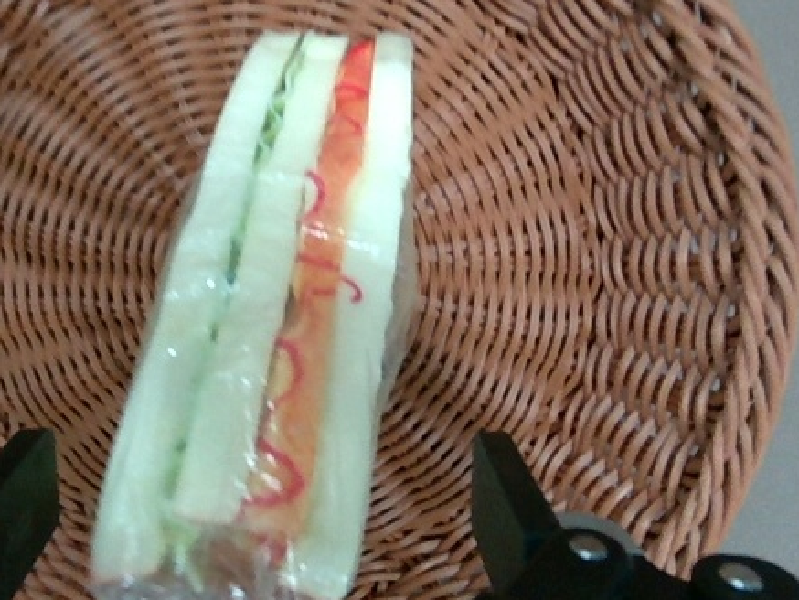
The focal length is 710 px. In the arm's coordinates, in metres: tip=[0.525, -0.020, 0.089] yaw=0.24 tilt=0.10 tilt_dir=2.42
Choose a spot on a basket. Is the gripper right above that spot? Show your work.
Basket: at (8, 63)
Going straight down, the gripper lands at: (270, 441)
Error right in the image ≈ -0.096 m
Error up in the image ≈ 0.098 m
Image right, in the arm's axes = (cos(yaw), sin(yaw)) = (cos(0.24), sin(0.24)) = (0.971, 0.238)
Image up, in the arm's axes = (-sin(yaw), cos(yaw)) = (-0.238, 0.971)
Move = error right × image right + error up × image up = -0.096 × (0.971, 0.238) + 0.098 × (-0.238, 0.971) = (-0.117, 0.072) m
Target = tip + move = (0.525, -0.020) + (-0.117, 0.072) = (0.408, 0.052) m
Length of the move = √((-0.117)² + 0.072²) = 0.137 m
Lined up (within 0.02 m)? 0.137 ≥ 0.02, so no
